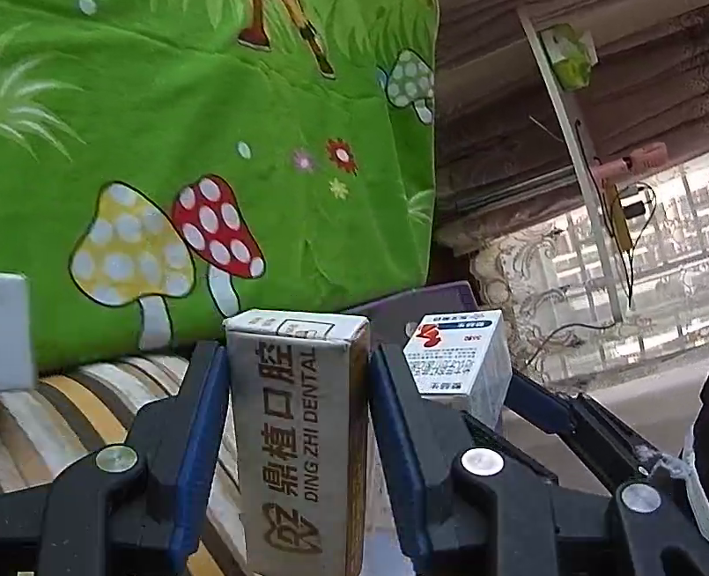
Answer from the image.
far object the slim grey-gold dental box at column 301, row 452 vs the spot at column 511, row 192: spot at column 511, row 192
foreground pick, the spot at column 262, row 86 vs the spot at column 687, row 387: spot at column 262, row 86
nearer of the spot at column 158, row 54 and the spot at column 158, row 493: spot at column 158, row 493
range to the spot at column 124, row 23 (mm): 236
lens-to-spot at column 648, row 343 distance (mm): 1628
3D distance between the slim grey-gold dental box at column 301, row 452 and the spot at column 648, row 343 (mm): 1816
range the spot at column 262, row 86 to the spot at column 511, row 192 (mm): 1145
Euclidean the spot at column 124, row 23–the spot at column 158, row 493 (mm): 247
